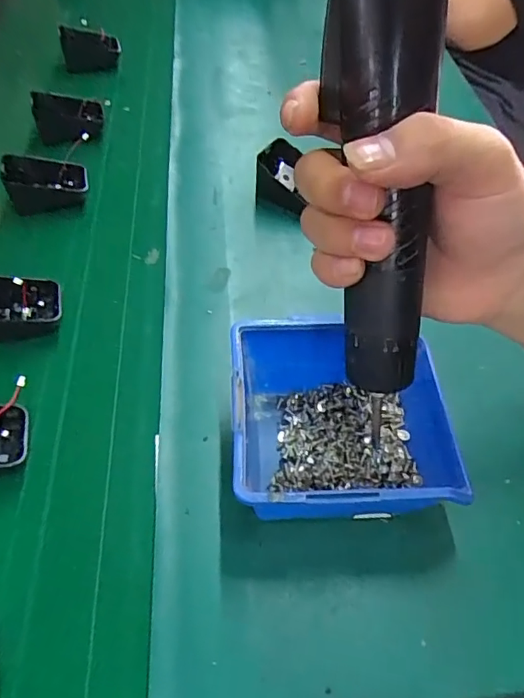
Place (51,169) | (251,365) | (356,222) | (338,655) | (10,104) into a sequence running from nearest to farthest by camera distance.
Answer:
(356,222) → (338,655) → (251,365) → (51,169) → (10,104)

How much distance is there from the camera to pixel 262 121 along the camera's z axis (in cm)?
55.6

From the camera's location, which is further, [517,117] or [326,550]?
[517,117]

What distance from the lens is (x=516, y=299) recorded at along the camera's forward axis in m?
0.24

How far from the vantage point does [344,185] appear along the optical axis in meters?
0.20

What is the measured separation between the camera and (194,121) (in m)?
0.55

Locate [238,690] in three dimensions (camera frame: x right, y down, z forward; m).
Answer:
(-0.011, 0.162, 0.250)

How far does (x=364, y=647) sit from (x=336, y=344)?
0.539 feet

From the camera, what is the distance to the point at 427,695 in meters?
0.25

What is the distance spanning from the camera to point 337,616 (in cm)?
27.1

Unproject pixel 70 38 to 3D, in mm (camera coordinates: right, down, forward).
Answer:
(-223, -361, 610)

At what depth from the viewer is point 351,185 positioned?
19.7 cm

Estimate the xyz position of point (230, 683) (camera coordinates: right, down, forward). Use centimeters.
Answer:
(-1.5, 16.0, 25.1)

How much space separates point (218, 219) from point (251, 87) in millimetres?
242

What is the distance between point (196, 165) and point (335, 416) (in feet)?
0.99

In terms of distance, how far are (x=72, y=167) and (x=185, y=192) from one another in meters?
0.10

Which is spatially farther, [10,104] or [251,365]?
[10,104]

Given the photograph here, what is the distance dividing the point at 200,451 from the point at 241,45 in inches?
22.33

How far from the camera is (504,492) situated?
311mm

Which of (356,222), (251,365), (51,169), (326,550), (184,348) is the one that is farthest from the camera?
(51,169)

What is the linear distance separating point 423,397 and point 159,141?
43.3 cm

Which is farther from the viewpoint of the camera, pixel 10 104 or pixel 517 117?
pixel 517 117

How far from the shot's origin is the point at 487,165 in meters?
0.19
